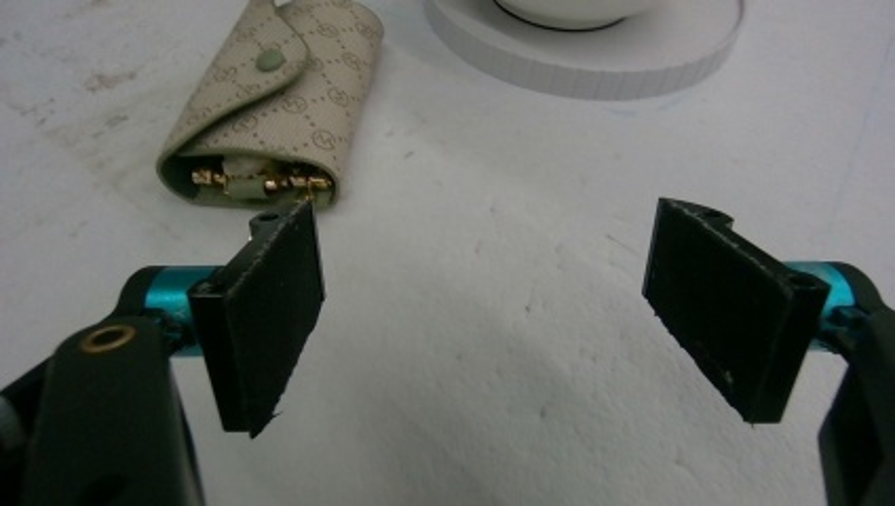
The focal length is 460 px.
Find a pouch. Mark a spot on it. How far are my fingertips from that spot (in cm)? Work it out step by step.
Where the fingertips would meet: at (483, 279), depth ~ 11.2 cm
Pouch: at (258, 140), depth ~ 15.3 cm
Forward = object depth - fingertip depth = 15.3 - 11.2 = 4.1 cm
Right of the fingertips ~ -7.2 cm
Down from the fingertips ~ -4.4 cm
Straight-line distance = sqrt(forward**2 + right**2 + down**2) = sqrt(4.1**2 + (-7.2)**2 + (-4.4)**2) = 9.4 cm
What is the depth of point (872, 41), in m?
0.241
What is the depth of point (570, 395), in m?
0.131
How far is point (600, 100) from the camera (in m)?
0.208
